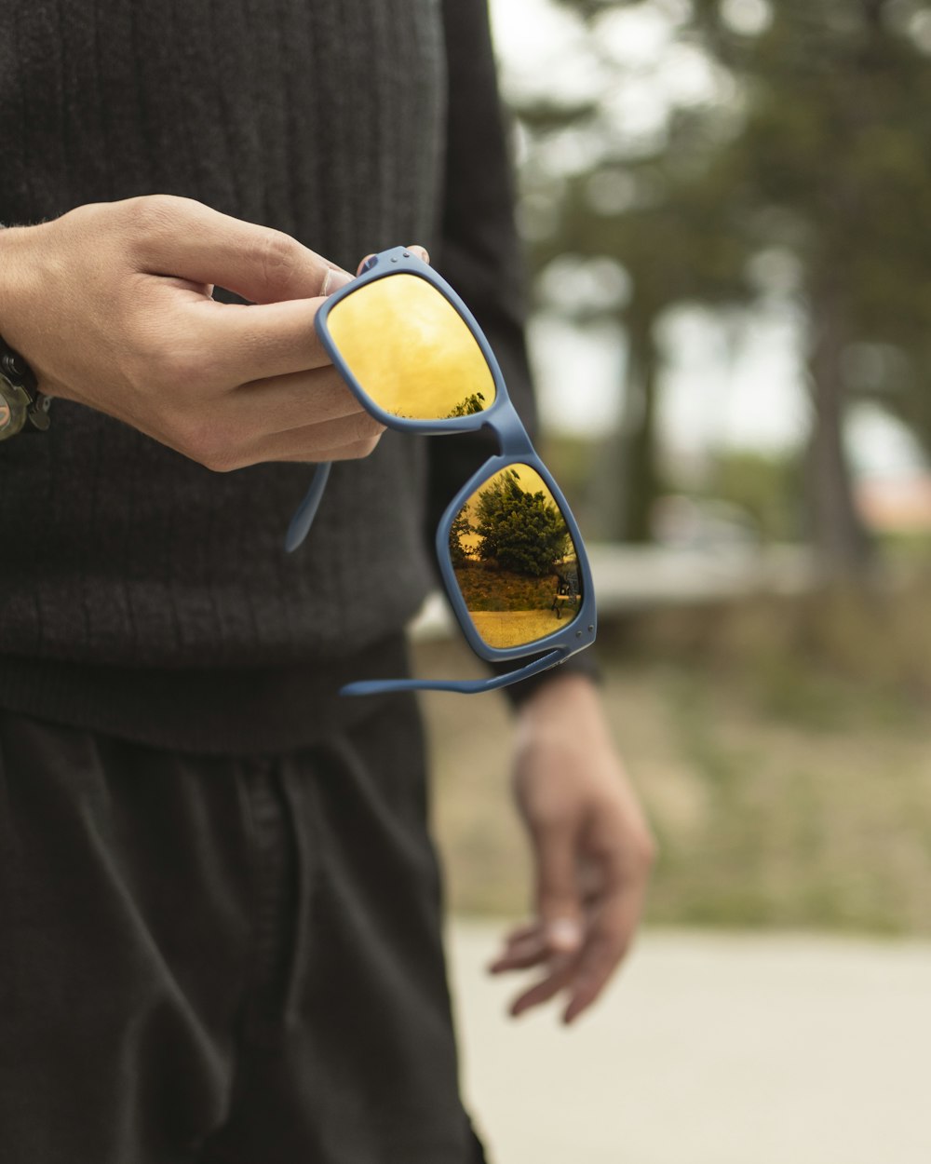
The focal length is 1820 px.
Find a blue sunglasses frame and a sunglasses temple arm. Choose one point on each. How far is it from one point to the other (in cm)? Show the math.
Blue sunglasses frame: at (508, 456), depth ~ 52.8 cm
Sunglasses temple arm: at (452, 683), depth ~ 53.6 cm
Difference across the image ~ 6.8 cm
Depth difference = 53.6 - 52.8 = 0.8 cm
Total distance = sqrt(difference across the image**2 + depth difference**2) = sqrt(6.8**2 + 0.8**2) = 6.8 cm
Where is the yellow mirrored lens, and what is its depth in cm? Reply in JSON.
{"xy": [515, 560], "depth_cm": 54.3}
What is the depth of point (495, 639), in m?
0.536
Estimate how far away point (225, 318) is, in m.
0.488
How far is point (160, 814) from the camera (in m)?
0.648
